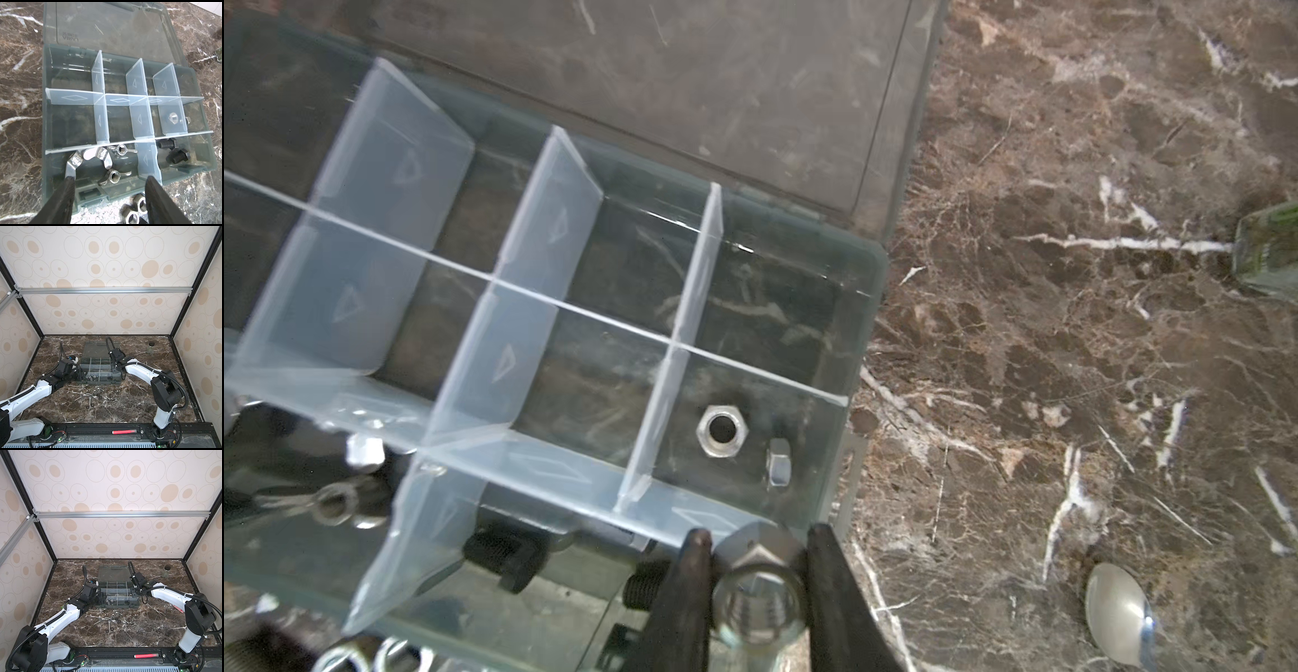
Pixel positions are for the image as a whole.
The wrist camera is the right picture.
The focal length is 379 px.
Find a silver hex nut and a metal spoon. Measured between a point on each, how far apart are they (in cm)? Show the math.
Silver hex nut: at (759, 574), depth ≈ 8.6 cm
Metal spoon: at (1118, 611), depth ≈ 19.0 cm
Difference across the image ≈ 19.7 cm
Depth difference = 19.0 - 8.6 = 10.4 cm
Distance = √(difference across the image² + depth difference²) = √(19.7² + 10.4²) = 22.3 cm
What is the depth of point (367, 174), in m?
0.16
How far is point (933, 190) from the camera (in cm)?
22.4
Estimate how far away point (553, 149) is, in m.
0.15
